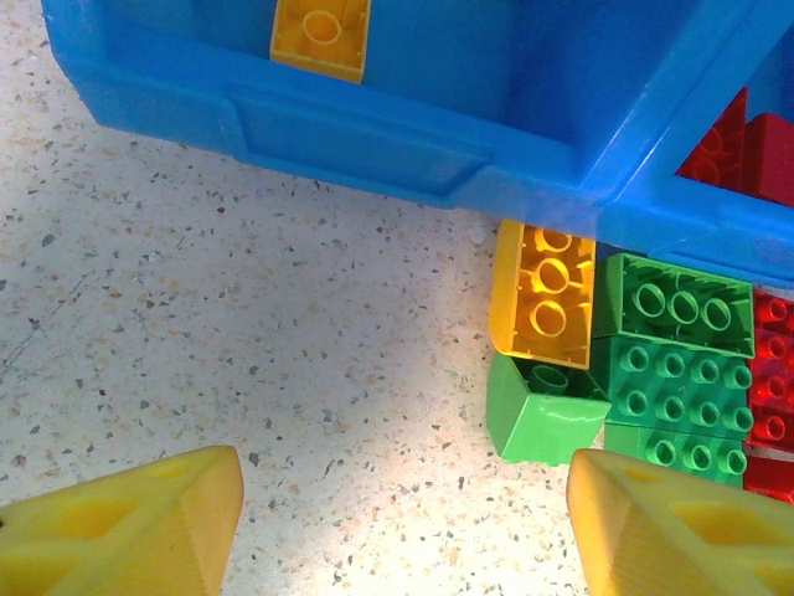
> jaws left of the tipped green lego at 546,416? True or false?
true
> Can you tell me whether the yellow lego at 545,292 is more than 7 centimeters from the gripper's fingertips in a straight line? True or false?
true
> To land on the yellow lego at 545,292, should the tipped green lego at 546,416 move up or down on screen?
up
